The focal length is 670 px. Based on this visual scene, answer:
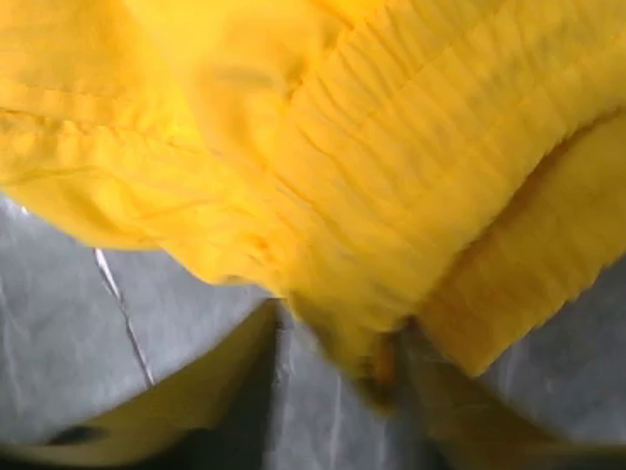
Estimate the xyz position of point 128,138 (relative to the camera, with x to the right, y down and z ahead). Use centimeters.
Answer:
(-4.0, -2.1, 14.8)

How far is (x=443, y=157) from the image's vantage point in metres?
0.129

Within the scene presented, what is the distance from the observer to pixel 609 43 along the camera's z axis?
0.407 feet

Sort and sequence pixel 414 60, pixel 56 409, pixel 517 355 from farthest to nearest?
pixel 56 409 → pixel 517 355 → pixel 414 60

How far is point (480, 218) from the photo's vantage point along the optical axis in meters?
0.129

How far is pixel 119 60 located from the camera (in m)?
0.142

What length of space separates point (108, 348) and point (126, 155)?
79 mm

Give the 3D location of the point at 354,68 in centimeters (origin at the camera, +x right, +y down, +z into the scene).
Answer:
(0.8, -3.2, 12.8)

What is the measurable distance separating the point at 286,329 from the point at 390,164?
0.082 meters

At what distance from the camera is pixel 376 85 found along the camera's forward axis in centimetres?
12.8

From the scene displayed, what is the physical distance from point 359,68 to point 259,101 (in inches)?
0.84

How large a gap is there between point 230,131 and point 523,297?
0.243ft

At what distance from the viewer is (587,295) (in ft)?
0.606

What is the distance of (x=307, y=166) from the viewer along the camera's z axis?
0.435ft

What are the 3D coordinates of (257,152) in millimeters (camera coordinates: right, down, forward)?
(-11, -17, 138)

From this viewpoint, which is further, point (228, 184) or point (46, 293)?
point (46, 293)

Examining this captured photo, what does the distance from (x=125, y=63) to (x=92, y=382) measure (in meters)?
0.107

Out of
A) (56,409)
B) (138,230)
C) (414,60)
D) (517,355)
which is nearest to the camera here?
(414,60)

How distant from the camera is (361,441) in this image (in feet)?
0.652

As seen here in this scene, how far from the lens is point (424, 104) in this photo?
0.128 metres

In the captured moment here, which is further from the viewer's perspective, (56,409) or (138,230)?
(56,409)

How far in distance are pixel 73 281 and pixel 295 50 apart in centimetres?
11.2

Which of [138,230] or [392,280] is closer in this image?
[392,280]
